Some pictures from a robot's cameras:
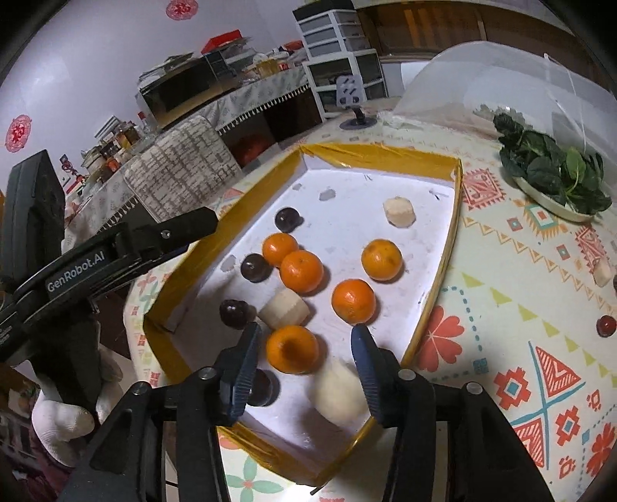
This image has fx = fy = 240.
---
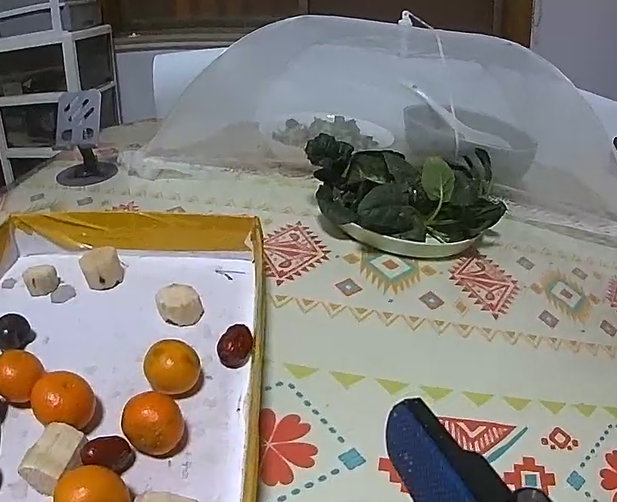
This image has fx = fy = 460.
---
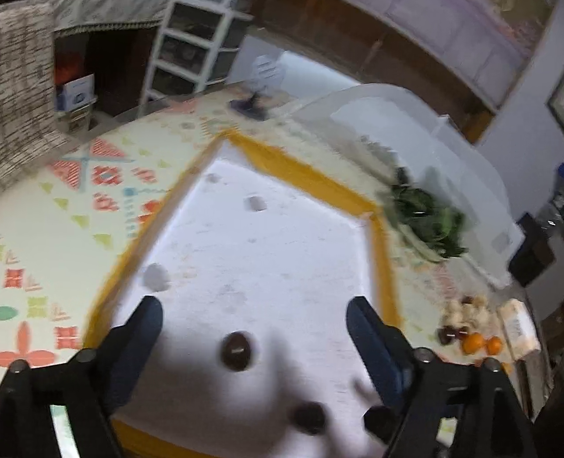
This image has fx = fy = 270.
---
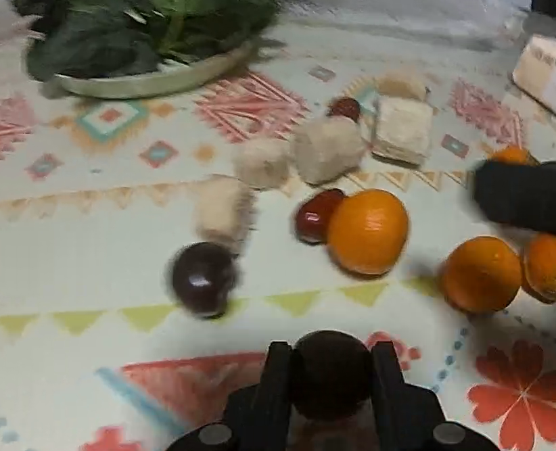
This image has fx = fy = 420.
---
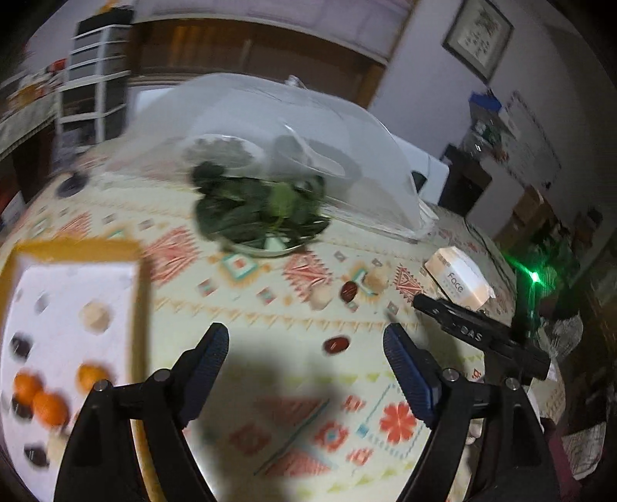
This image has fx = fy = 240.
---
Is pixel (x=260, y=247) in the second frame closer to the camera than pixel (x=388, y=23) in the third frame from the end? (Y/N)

Y

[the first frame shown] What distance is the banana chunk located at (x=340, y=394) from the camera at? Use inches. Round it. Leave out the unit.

5

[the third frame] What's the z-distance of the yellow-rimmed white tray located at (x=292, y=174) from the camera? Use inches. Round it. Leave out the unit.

13

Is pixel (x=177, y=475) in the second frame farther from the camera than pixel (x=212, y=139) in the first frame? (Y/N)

N

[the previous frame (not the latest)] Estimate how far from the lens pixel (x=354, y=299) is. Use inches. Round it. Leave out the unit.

7

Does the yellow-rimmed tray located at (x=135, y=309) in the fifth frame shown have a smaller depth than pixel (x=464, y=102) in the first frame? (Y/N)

Y

